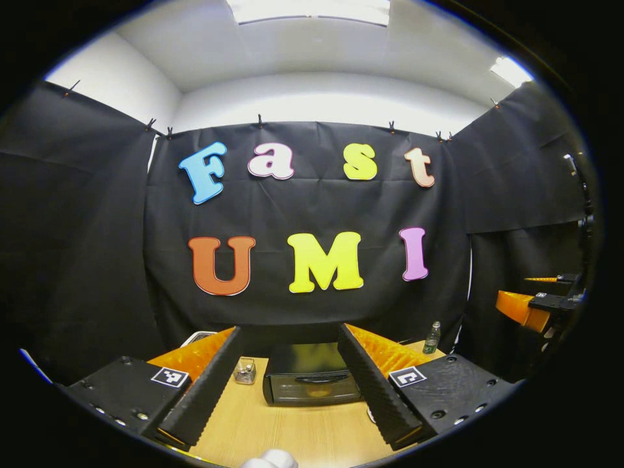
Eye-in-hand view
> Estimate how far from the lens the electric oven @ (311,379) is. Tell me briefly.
Roughly 38.2 cm.
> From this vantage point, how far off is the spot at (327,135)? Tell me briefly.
The camera is 96.4 cm from the spot at (327,135).
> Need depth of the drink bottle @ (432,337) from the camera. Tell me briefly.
Around 57.0 cm.
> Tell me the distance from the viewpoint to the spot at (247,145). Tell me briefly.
I'd say 90.0 cm.
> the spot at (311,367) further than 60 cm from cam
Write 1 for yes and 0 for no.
0
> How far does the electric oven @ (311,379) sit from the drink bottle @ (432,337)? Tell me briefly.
Close to 47.9 cm.
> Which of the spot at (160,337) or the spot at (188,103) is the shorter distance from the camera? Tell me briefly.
The spot at (160,337) is closer.
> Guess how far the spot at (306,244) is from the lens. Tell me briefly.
86.1 cm from the camera.
